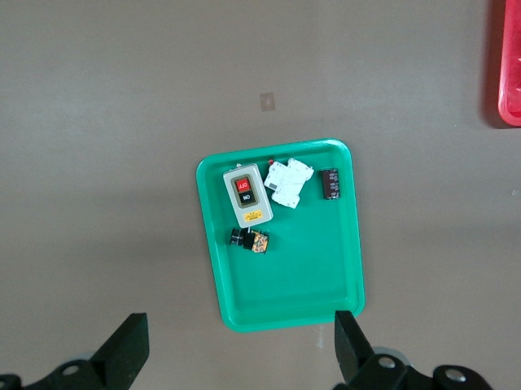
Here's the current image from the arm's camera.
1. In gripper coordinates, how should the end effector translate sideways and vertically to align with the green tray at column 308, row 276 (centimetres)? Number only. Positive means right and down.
(+9.4, +12.0)
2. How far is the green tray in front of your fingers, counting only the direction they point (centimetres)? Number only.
41.5
